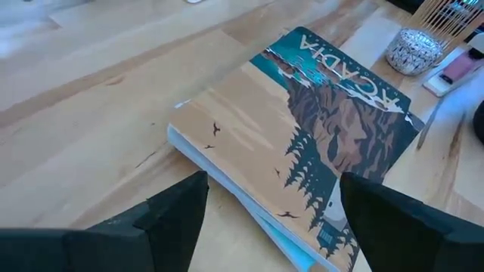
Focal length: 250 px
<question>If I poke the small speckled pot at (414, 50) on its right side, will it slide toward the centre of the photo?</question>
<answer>yes</answer>
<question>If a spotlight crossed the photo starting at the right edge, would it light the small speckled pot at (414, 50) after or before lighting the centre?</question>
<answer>before</answer>
